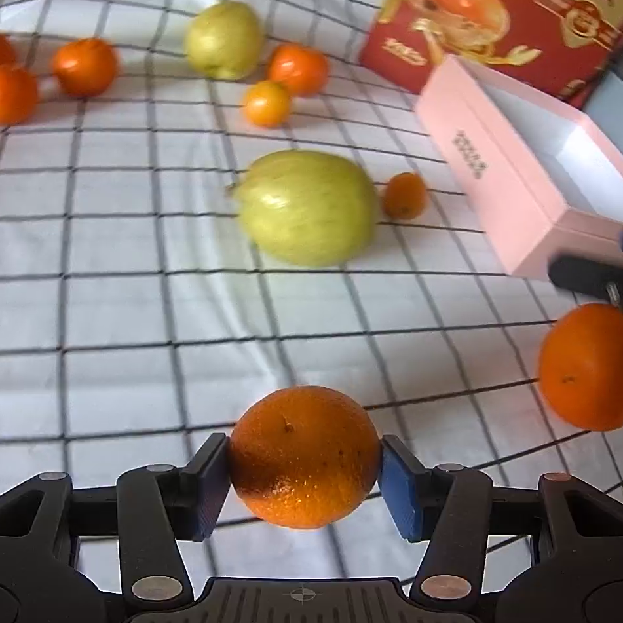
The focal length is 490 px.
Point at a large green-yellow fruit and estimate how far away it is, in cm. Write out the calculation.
Location: (308, 207)
Edge pixels: (234, 196), (376, 220)
Size in the image = sqrt((376 - 234)^2 + (220 - 196)^2) = 144 px
Physical size ≈ 6.7 cm
Depth = focal length * physical size / size in the image = 490 * 6.7 / 144 = 22.8 cm
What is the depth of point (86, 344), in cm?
19.1
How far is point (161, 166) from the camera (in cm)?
26.6
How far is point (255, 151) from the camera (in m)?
0.300
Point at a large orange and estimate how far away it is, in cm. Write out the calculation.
Location: (304, 446)
Edge pixels: (304, 386), (304, 528)
Size in the image = 528 - 386 = 142 px
Physical size ≈ 4.0 cm
Depth = focal length * physical size / size in the image = 490 * 4.0 / 142 = 13.8 cm
